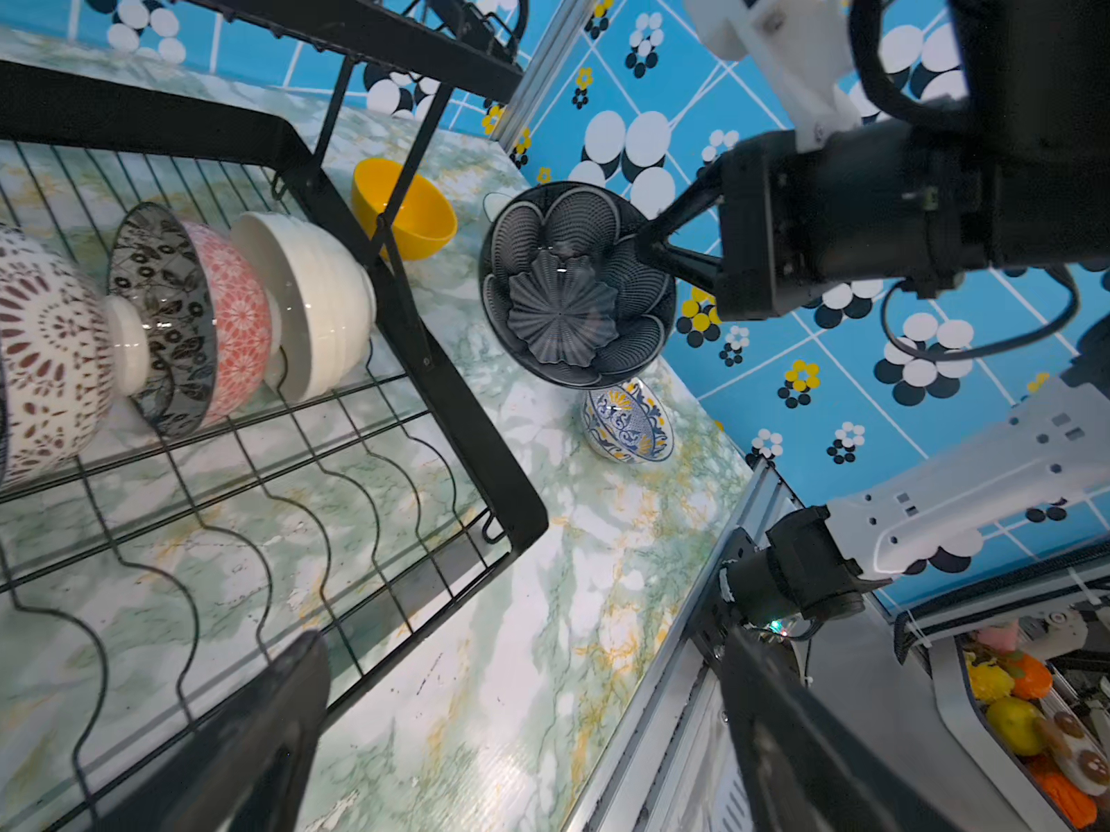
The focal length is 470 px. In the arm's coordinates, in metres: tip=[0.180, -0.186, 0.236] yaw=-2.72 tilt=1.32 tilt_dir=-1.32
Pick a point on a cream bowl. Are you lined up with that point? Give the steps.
Cream bowl: at (311, 302)
Spot straight below the gripper: (259, 798)
Gap right in the picture ≈ -0.071 m, ignoring height (the point only appears right of the landing spot because of the viewpoint)
Gap up in the picture ≈ 0.191 m
Picture right, in the arm's axes = (cos(yaw), sin(yaw)) = (cos(-2.72), sin(-2.72)) = (-0.912, -0.409)
Picture up, in the arm's axes = (-sin(yaw), cos(yaw)) = (0.409, -0.912)
Move = gap right × picture right + gap up × picture up = -0.071 × (-0.912, -0.409) + 0.191 × (0.409, -0.912) = (0.143, -0.145) m
New position = tip + move = (0.180, -0.186) + (0.143, -0.145) = (0.323, -0.331) m
Distance to move = √(0.143² + (-0.145)²) = 0.204 m
Lined up (within 0.02 m)? 0.204 ≥ 0.02, so no
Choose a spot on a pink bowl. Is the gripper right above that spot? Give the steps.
Pink bowl: at (233, 325)
Spot straight below the gripper: (259, 798)
Gap right in the picture ≈ -0.097 m
Gap up in the picture ≈ 0.157 m
Picture right, in the arm's axes = (cos(yaw), sin(yaw)) = (cos(-2.72), sin(-2.72)) = (-0.912, -0.409)
Picture up, in the arm's axes = (-sin(yaw), cos(yaw)) = (0.409, -0.912)
Move = gap right × picture right + gap up × picture up = -0.097 × (-0.912, -0.409) + 0.157 × (0.409, -0.912) = (0.153, -0.104) m
New position = tip + move = (0.180, -0.186) + (0.153, -0.104) = (0.333, -0.290) m
Distance to move = √(0.153² + (-0.104)²) = 0.185 m
Lined up (within 0.02 m)? 0.185 ≥ 0.02, so no
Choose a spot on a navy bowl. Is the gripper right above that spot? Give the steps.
Navy bowl: at (571, 288)
Spot straight below the gripper: (259, 798)
Gap right in the picture ≈ 0.064 m
Gap up in the picture ≈ 0.226 m
Picture right, in the arm's axes = (cos(yaw), sin(yaw)) = (cos(-2.72), sin(-2.72)) = (-0.912, -0.409)
Picture up, in the arm's axes = (-sin(yaw), cos(yaw)) = (0.409, -0.912)
Move = gap right × picture right + gap up × picture up = 0.064 × (-0.912, -0.409) + 0.226 × (0.409, -0.912) = (0.034, -0.232) m
New position = tip + move = (0.180, -0.186) + (0.034, -0.232) = (0.214, -0.418) m
Distance to move = √(0.034² + (-0.232)²) = 0.234 m
Lined up (within 0.02 m)? 0.234 ≥ 0.02, so no
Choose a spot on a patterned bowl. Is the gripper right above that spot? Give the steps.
Patterned bowl: at (16, 345)
Spot straight below the gripper: (259, 798)
Gap right in the picture ≈ -0.152 m
Gap up in the picture ≈ 0.103 m
Picture right, in the arm's axes = (cos(yaw), sin(yaw)) = (cos(-2.72), sin(-2.72)) = (-0.912, -0.409)
Picture up, in the arm's axes = (-sin(yaw), cos(yaw)) = (0.409, -0.912)
Move = gap right × picture right + gap up × picture up = -0.152 × (-0.912, -0.409) + 0.103 × (0.409, -0.912) = (0.181, -0.032) m
New position = tip + move = (0.180, -0.186) + (0.181, -0.032) = (0.361, -0.218) m
Distance to move = √(0.181² + (-0.032)²) = 0.184 m
Lined up (within 0.02 m)? 0.184 ≥ 0.02, so no
